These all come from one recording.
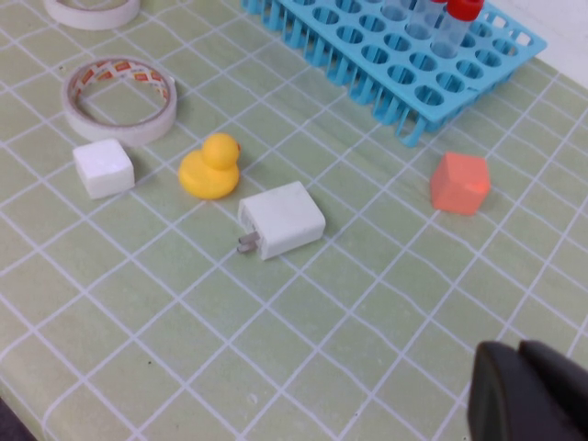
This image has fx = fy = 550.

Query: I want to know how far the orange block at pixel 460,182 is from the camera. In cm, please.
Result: ~46.4 centimeters
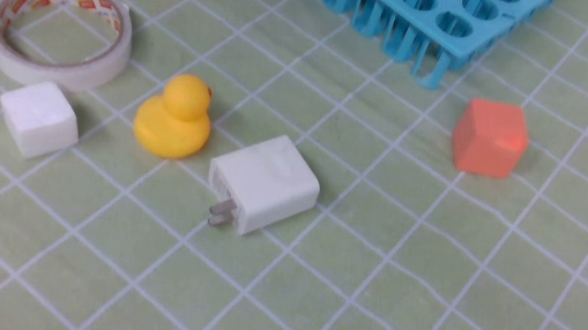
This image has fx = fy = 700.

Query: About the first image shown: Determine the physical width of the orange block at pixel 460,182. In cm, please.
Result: ~5.3 centimeters
